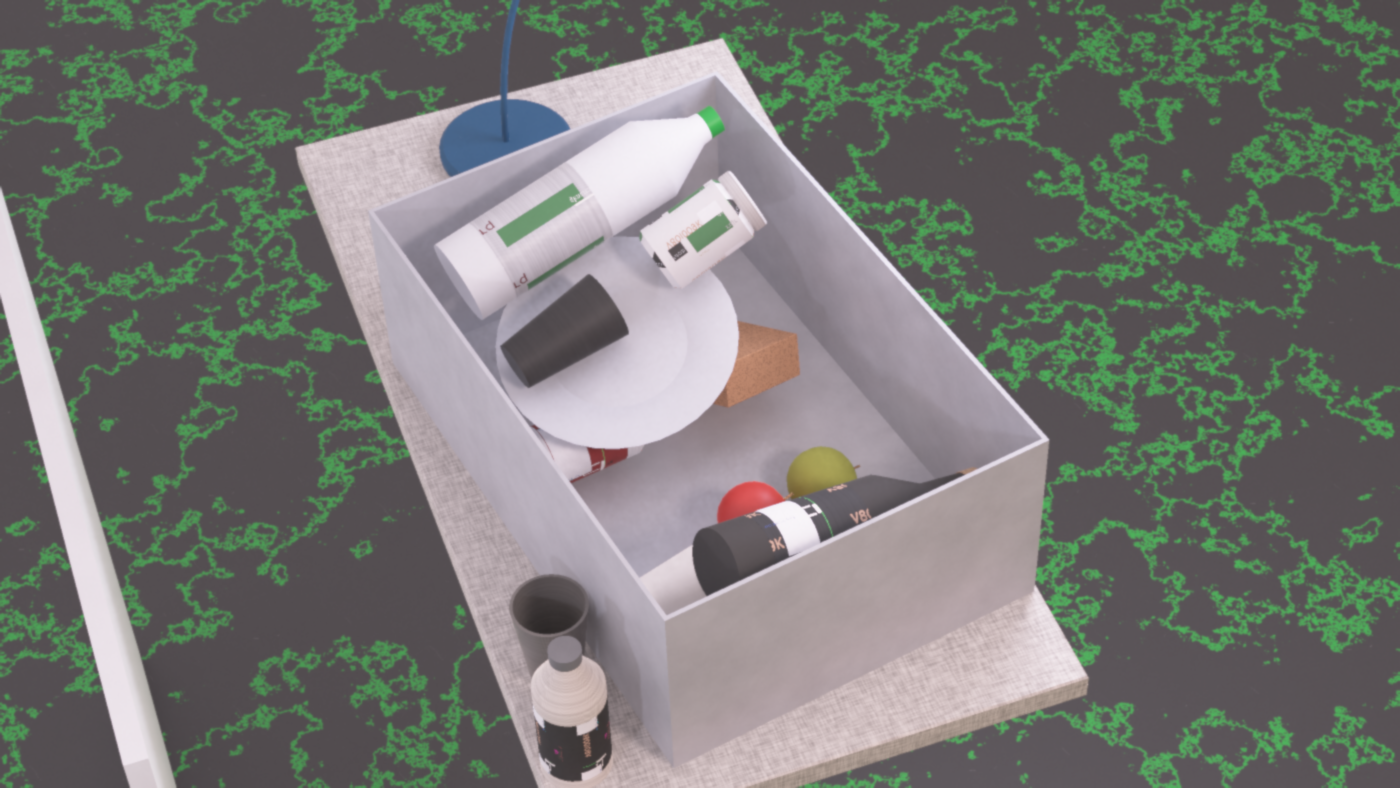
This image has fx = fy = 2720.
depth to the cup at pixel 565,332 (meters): 2.64
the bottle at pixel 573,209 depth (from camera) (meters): 2.67
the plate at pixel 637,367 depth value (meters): 2.69
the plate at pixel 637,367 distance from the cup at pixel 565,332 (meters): 0.09
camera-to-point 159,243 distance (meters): 4.15
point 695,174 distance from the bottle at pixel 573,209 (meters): 0.26
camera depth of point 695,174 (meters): 2.90
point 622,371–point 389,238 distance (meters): 0.26
